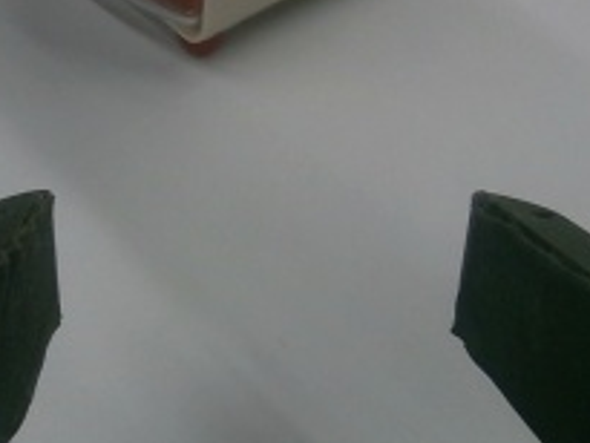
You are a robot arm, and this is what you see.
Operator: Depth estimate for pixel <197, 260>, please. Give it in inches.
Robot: Looks like 6.7 inches.
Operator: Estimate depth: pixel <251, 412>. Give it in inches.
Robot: Roughly 5.8 inches.
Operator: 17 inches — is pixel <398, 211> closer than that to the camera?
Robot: yes
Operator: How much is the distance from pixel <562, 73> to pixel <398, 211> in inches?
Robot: Around 4.1 inches.
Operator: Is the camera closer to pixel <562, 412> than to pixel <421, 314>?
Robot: yes
